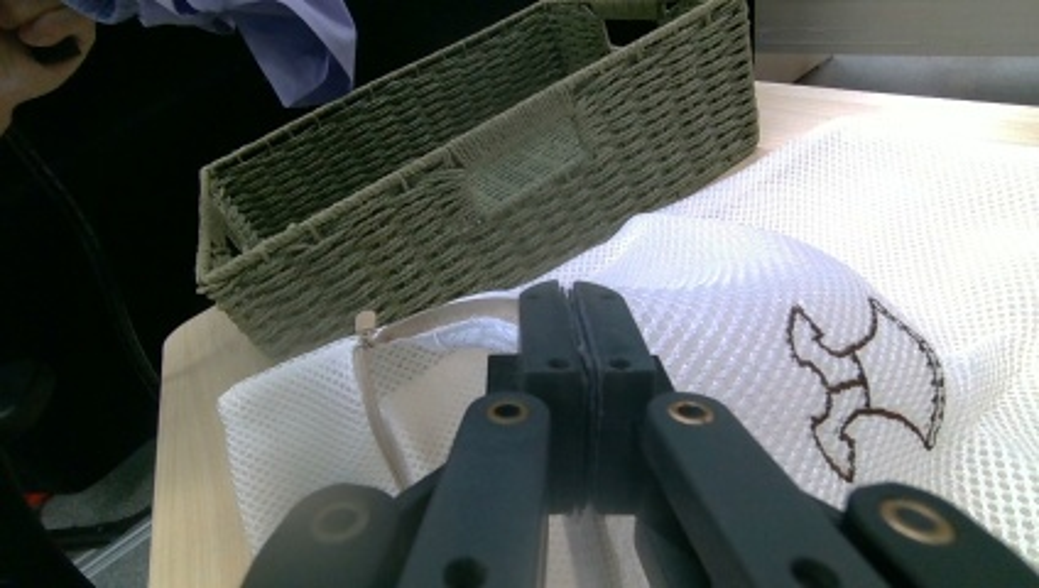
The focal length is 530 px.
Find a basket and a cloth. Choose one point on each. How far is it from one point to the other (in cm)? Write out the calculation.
Basket: at (449, 180), depth ~ 30.8 cm
Cloth: at (831, 238), depth ~ 30.1 cm
Offset in the image plane ~ 22.0 cm
Depth offset = 30.8 - 30.1 = 0.7 cm
Distance = sqrt(offset in the image plane**2 + depth offset**2) = sqrt(22.0**2 + 0.7**2) = 22.0 cm
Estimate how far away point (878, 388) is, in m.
0.166
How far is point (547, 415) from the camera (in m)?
0.070
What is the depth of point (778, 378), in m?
0.160
